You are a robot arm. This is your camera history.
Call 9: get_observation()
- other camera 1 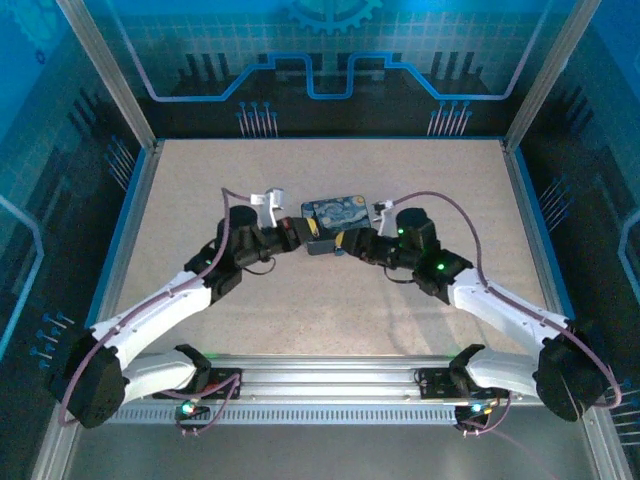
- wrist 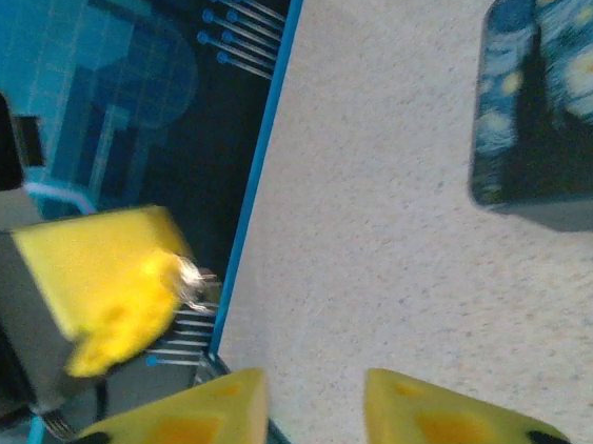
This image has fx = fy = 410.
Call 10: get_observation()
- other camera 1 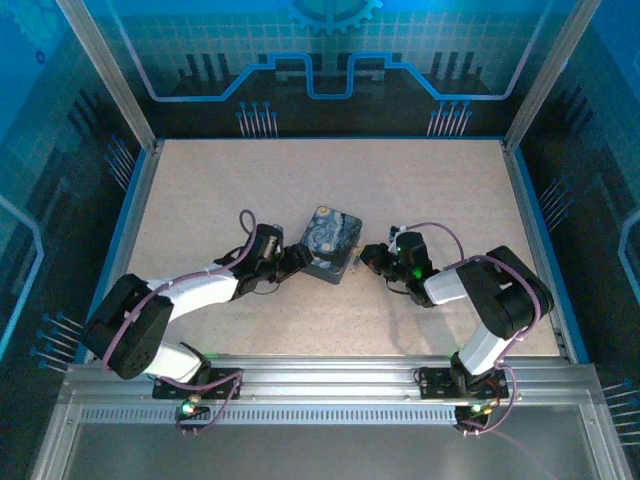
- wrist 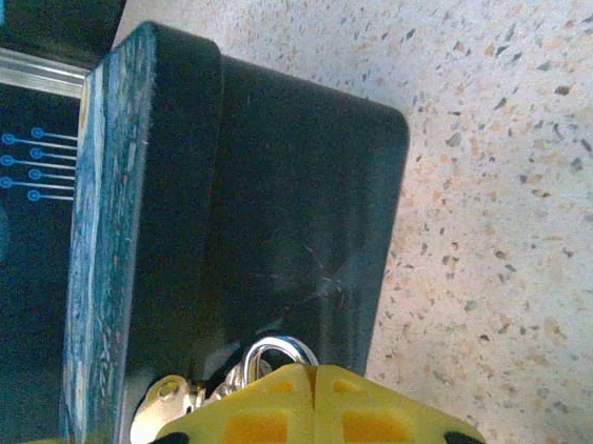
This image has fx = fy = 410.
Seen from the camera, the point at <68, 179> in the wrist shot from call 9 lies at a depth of 0.635 meters.
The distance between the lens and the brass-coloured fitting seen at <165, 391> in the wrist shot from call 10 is 0.092 meters.
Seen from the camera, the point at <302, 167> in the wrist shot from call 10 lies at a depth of 0.105 meters.
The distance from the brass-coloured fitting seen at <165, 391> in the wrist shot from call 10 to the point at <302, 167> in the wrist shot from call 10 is 0.062 meters.
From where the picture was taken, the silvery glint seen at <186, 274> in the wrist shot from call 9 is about 0.130 meters away.
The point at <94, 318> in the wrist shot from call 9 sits 0.117 meters from the camera.
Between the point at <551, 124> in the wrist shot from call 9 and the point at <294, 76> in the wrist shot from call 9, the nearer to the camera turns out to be the point at <551, 124> in the wrist shot from call 9.
